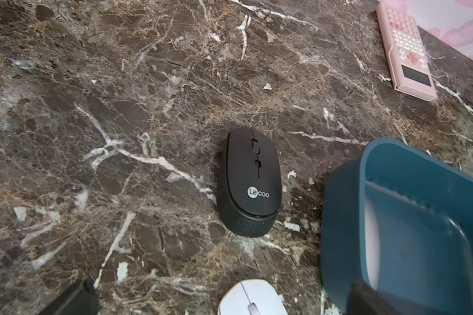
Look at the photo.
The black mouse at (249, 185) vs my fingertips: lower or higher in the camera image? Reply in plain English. In the camera image, the black mouse at (249, 185) appears higher than the fingertips.
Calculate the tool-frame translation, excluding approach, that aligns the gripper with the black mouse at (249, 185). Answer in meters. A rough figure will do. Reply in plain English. The in-plane displacement from the gripper axis to the black mouse at (249, 185) amounts to 0.03 meters to the right and 0.04 meters down.
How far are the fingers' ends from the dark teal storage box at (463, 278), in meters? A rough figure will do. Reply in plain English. Straight-line range from the fingertips to the dark teal storage box at (463, 278): 0.37 meters.
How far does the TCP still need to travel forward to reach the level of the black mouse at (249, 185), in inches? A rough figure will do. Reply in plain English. The forward offset of the black mouse at (249, 185) from the gripper's fingertips along the approach axis is 5 inches.
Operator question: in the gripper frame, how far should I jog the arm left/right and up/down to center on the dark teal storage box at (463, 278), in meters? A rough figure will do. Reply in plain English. To line the gripper up with the dark teal storage box at (463, 278) in its own frame, it should move 0.29 meters to the right and 0.18 meters down.
